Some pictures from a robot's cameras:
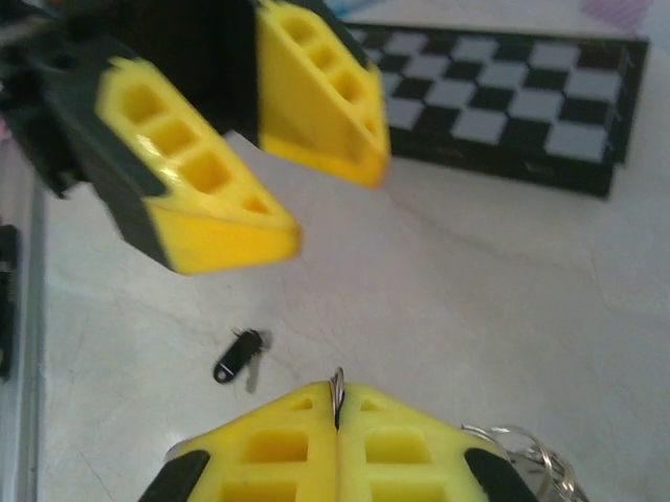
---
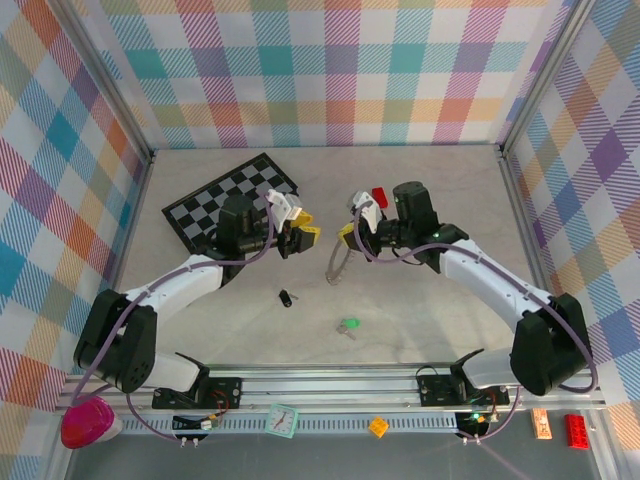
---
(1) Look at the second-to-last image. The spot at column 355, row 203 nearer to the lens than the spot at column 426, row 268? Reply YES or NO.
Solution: NO
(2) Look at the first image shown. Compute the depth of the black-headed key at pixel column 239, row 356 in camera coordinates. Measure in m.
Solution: 0.327 metres
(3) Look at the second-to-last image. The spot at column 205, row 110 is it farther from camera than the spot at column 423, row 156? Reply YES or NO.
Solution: NO
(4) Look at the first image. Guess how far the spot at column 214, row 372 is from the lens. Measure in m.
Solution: 0.324 metres
